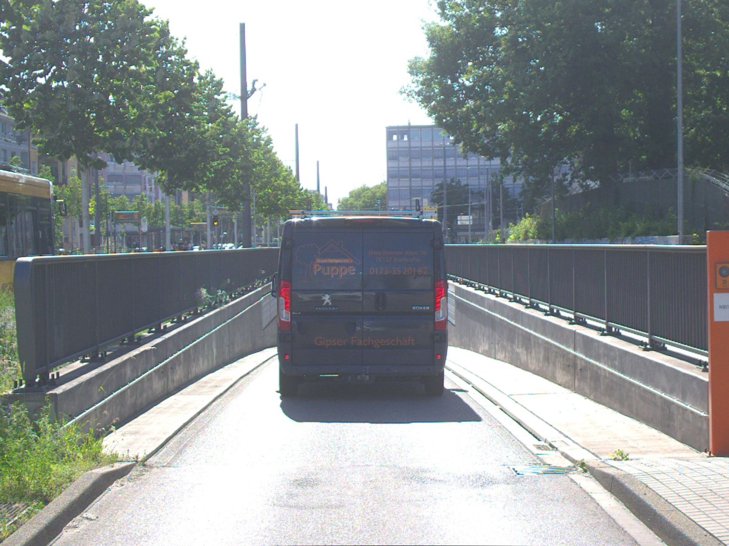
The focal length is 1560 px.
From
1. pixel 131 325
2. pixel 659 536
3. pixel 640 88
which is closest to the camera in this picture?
pixel 659 536

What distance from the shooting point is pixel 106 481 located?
1004cm

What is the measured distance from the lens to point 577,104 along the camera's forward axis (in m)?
69.5

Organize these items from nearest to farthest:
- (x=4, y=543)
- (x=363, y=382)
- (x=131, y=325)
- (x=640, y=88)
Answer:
(x=4, y=543), (x=131, y=325), (x=363, y=382), (x=640, y=88)

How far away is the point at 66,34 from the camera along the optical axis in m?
22.4

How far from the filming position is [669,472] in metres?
10.7

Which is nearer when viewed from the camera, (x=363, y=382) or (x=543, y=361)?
(x=363, y=382)

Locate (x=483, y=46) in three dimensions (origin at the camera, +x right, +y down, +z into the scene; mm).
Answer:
(5995, -11392, 78754)

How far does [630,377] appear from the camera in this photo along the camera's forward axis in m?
15.6

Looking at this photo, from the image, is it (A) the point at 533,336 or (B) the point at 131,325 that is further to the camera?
(A) the point at 533,336

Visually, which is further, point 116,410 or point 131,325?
point 131,325

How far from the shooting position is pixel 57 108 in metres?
22.6

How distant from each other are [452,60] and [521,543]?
7132 centimetres

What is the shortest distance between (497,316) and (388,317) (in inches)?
520

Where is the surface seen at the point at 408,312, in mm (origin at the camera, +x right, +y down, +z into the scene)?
(508, 448, 17856)

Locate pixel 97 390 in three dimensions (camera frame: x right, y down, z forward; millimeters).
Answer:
(-2206, 964, 12954)

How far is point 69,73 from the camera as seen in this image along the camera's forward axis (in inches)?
896

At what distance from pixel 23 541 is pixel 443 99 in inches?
2868

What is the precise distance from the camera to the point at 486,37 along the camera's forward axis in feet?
258

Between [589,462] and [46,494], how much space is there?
4.36 m

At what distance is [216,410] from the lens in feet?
55.6

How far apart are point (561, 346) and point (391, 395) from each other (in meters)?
2.75

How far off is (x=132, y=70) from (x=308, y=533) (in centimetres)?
1513
